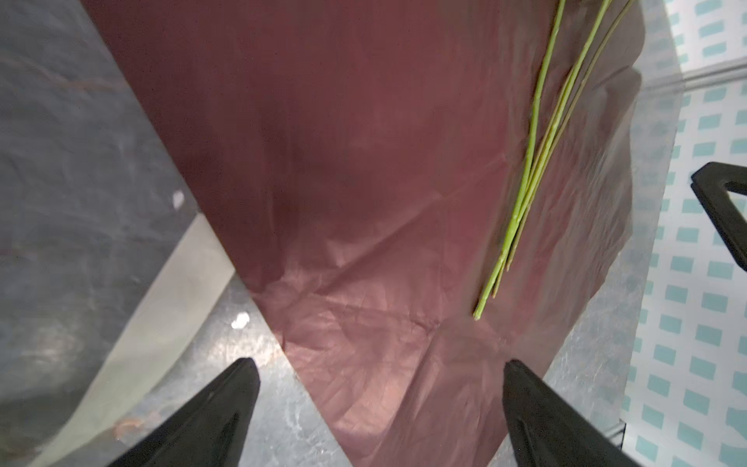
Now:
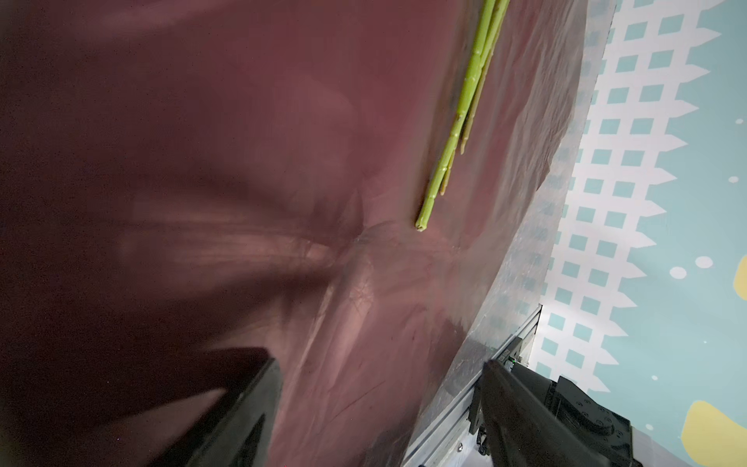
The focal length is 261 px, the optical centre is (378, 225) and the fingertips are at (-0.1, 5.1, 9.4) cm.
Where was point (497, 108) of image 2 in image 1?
[535, 241]
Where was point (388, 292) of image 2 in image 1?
[451, 362]
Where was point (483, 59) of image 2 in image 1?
[521, 212]
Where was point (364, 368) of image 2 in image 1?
[432, 413]
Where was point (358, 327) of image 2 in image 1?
[432, 383]
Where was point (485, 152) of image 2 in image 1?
[527, 271]
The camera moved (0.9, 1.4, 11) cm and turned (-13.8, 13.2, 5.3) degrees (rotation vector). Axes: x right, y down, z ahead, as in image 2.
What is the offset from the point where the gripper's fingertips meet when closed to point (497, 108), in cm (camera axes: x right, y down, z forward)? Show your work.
Match in image 1: (535, 241)
Lens distortion: small, but non-square pixels can throw off triangulation
Estimated depth ~ 19.2 cm
Right of the camera ~ 8.7 cm
Down from the camera ~ -8.0 cm
From the fingertips = (right, down, depth) - fingertips = (8.7, -8.0, 19.2) - (-0.1, 5.1, 9.4) = (8.8, -13.1, 9.8) cm
Between the fingers? no
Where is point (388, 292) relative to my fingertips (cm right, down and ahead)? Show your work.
Match in image 1: (451, 362)
Lens distortion: small, but non-square pixels can throw off triangulation
Estimated depth ~ 14.2 cm
Right of the camera ~ 0.6 cm
Down from the camera ~ 3.4 cm
From the fingertips = (right, down, depth) - fingertips = (0.6, 3.4, 14.2) - (-0.1, 5.1, 9.4) = (0.7, -1.7, 4.8) cm
Between the fingers? no
